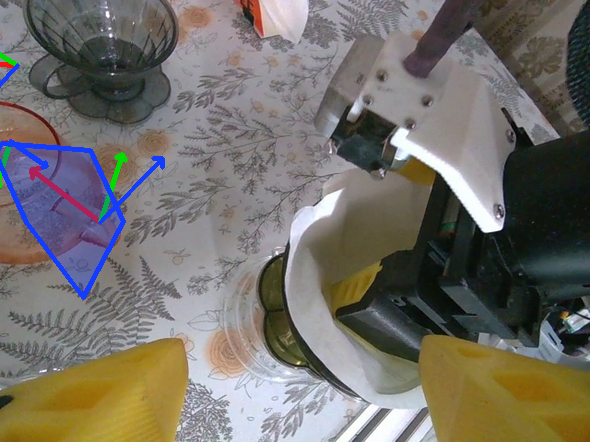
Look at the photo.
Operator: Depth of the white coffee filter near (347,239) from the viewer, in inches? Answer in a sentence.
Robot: I'd estimate 7.0 inches.
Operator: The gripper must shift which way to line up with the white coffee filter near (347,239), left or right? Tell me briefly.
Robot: Confirmed: right.
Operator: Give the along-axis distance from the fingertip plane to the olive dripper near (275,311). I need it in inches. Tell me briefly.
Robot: 4.1 inches.
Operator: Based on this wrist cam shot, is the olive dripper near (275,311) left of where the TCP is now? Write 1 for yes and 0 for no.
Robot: 1
